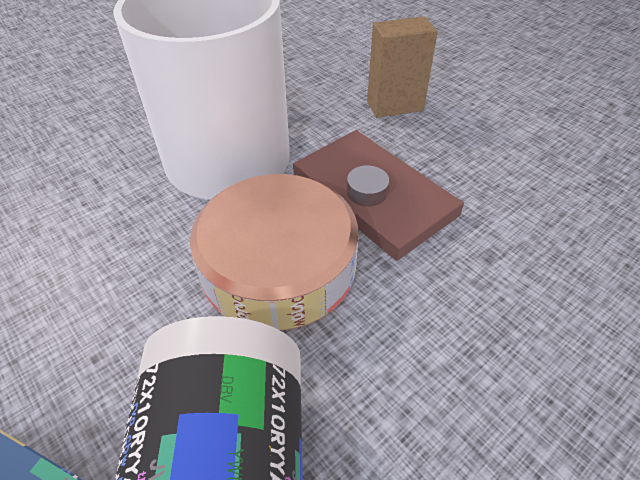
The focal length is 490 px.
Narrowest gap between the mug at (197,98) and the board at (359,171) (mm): 8
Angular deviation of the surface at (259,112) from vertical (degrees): 0
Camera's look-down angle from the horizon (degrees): 49
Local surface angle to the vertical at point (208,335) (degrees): 90
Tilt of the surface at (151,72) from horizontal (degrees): 90
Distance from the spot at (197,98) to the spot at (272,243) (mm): 86
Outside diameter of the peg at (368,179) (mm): 24
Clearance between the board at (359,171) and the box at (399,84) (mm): 33
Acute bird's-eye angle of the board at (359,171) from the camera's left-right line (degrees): 50
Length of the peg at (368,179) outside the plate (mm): 10
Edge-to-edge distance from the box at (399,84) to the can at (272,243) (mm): 111
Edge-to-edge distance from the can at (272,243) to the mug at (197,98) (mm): 20
